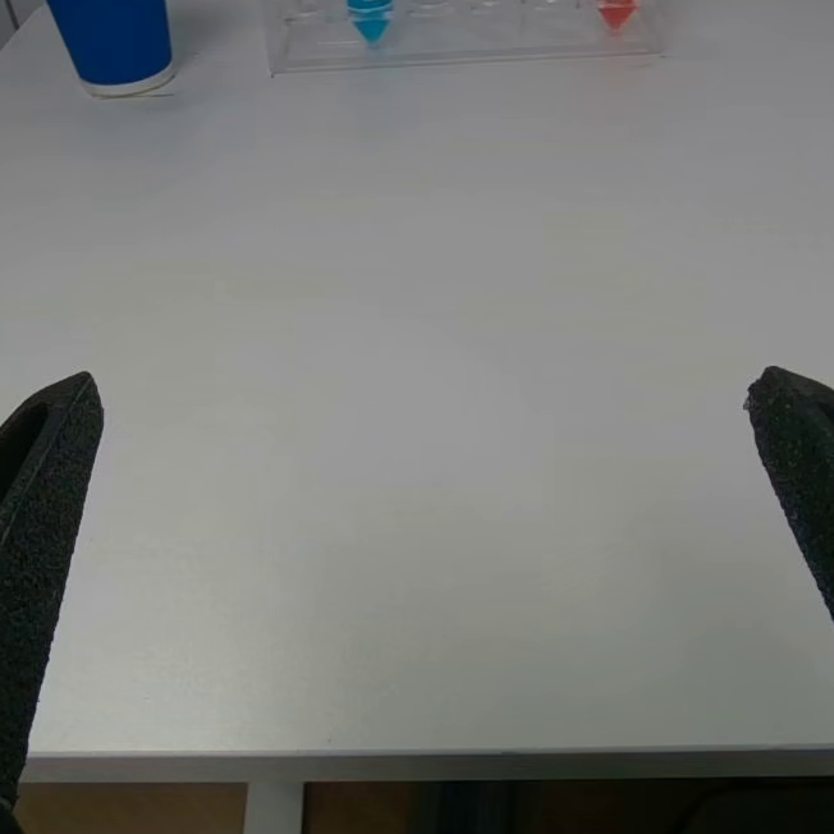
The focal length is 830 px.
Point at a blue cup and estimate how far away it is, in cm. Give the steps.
Position in the image: (125, 46)
Edges: (61, 33), (168, 20)
Apparent span = √((168 − 61)² + (33 − 20)²) = 108 px
Actual span ≈ 6.2 cm
Distance = focal length × actual span / apparent span = 830 × 6.2 / 108 = 47.6 cm
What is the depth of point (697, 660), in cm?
22.9
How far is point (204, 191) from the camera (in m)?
0.426
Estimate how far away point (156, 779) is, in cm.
22.7
